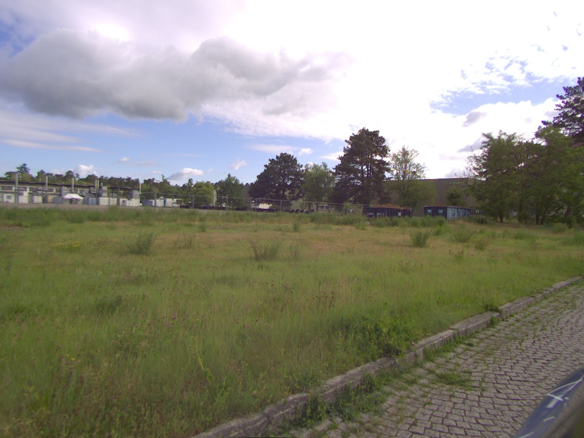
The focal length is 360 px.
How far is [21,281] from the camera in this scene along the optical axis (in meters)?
5.45

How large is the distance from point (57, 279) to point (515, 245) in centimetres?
1718

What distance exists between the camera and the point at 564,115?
176 ft

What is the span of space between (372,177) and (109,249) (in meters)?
68.6

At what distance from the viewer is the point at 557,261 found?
1026cm

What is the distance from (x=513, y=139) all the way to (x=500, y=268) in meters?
35.2

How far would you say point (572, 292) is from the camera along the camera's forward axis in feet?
25.5

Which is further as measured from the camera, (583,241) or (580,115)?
(580,115)

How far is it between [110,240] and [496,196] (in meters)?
38.4

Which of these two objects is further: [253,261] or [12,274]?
[253,261]

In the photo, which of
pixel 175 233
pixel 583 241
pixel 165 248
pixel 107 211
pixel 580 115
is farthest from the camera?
pixel 580 115

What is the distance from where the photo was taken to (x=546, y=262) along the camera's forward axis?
34.3 ft

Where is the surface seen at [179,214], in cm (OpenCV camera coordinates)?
(-807, -31, 2535)

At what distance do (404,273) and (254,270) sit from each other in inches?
123

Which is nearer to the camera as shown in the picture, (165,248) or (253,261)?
(253,261)

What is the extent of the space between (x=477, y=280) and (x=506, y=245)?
1016cm

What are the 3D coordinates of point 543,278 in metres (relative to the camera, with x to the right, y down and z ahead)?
(5.33, 1.22, 8.12)

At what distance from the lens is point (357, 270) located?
25.7 ft

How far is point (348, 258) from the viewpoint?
10.00m

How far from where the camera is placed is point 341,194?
76.9 metres

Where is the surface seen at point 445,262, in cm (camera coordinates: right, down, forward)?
(406, 111, 994)

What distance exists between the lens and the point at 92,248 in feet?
31.4

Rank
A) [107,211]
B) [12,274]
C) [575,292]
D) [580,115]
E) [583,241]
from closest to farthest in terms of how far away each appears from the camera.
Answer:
[12,274] < [575,292] < [583,241] < [107,211] < [580,115]
